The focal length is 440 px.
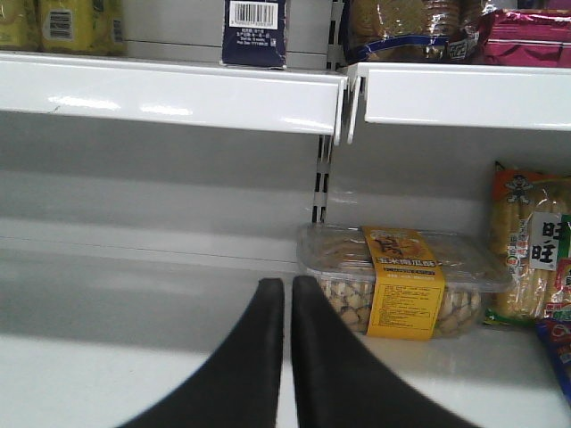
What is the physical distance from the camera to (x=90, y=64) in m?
0.252

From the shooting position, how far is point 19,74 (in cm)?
25.3

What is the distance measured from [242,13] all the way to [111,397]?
0.356 meters

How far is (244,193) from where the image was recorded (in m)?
0.631

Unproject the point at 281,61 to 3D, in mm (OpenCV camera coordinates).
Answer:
(-1, -92, 295)

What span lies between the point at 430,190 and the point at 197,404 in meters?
0.584

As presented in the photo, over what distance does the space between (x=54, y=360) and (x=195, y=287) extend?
0.196 metres

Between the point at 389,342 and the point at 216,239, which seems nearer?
the point at 389,342

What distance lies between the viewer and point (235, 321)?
0.539 metres

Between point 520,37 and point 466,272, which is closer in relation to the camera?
point 520,37

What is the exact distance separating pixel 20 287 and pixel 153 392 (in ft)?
0.953

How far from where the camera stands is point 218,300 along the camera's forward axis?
58.2 centimetres

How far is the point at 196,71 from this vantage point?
24.6cm

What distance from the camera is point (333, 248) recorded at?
541 mm

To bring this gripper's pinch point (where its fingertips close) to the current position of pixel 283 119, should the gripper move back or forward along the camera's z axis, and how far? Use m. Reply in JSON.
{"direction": "forward", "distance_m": 0.123}

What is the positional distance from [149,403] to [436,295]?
306mm

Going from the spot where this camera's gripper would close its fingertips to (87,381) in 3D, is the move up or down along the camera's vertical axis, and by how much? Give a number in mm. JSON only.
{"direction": "down", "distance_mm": 148}

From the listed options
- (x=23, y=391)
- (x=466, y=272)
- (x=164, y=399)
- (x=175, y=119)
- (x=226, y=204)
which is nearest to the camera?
(x=164, y=399)

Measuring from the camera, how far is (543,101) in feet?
0.730

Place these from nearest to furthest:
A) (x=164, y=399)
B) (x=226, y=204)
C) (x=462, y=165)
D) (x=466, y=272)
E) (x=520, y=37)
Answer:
(x=164, y=399) → (x=520, y=37) → (x=466, y=272) → (x=462, y=165) → (x=226, y=204)

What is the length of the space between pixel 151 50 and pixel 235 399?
0.586 metres

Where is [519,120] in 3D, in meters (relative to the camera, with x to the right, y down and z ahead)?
(0.119, -0.039, 0.224)

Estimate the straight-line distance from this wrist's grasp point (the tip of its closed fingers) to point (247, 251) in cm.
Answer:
54.2

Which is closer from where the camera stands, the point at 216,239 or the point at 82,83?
the point at 82,83

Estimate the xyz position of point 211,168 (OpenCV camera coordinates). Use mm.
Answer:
(-103, -44, 624)

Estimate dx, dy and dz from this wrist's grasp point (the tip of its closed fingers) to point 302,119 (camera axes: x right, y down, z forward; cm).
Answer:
(1.0, -7.4, 12.2)

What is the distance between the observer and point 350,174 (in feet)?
1.998
